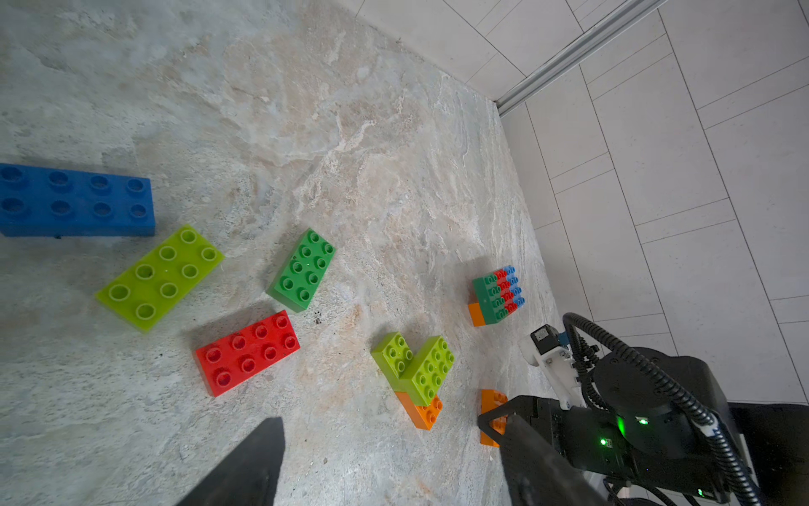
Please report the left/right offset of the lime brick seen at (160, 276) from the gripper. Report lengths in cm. 14.5 cm left to line up with the lime brick seen at (160, 276).
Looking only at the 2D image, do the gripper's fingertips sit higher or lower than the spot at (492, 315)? In the 2D image, the gripper's fingertips appear lower than the spot at (492, 315).
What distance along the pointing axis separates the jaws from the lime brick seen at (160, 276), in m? Roughly 0.092 m.
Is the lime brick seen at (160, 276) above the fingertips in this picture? Yes.
